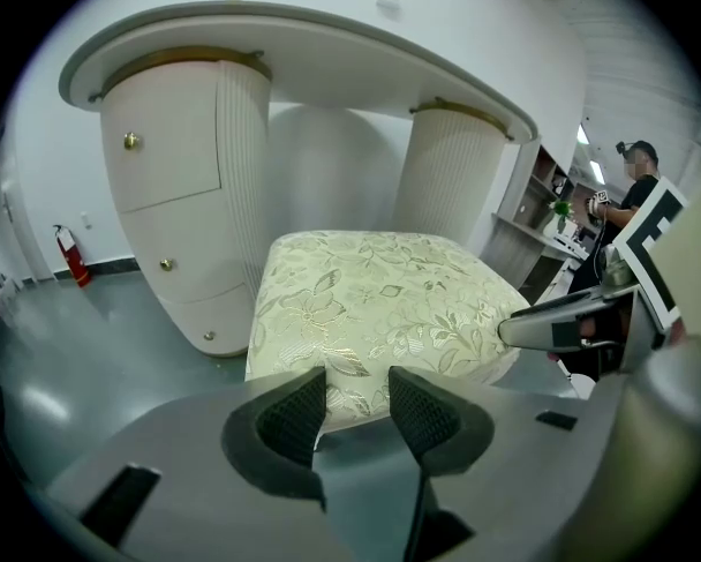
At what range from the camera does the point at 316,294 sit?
0.14 metres

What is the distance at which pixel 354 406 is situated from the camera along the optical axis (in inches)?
3.96

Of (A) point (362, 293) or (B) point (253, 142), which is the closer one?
(A) point (362, 293)

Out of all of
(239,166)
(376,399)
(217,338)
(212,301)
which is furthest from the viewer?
(217,338)

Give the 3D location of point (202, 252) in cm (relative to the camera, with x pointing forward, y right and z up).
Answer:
(27.9, -28.7, 5.6)

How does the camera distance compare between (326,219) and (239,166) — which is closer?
(239,166)

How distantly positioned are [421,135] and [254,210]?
460 mm

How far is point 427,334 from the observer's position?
0.412ft

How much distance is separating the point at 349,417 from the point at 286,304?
0.09 meters

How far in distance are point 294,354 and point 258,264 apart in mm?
363

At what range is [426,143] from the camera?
357mm

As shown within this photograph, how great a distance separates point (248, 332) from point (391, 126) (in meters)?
0.94

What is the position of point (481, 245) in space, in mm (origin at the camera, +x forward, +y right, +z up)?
(1076, 957, 266)

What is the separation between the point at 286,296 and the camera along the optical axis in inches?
5.26

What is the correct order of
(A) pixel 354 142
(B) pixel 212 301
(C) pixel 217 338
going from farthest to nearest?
(A) pixel 354 142 → (C) pixel 217 338 → (B) pixel 212 301

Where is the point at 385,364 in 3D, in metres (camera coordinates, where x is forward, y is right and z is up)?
(0.114, 0.025, -0.059)

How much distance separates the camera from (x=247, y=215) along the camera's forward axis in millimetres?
328

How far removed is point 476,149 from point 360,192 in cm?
52.0

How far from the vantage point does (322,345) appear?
0.12 metres

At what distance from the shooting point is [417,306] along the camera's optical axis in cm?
14.2

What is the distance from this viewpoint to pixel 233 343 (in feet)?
1.43

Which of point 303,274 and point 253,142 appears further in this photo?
point 253,142

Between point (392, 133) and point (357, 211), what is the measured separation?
1.268 ft
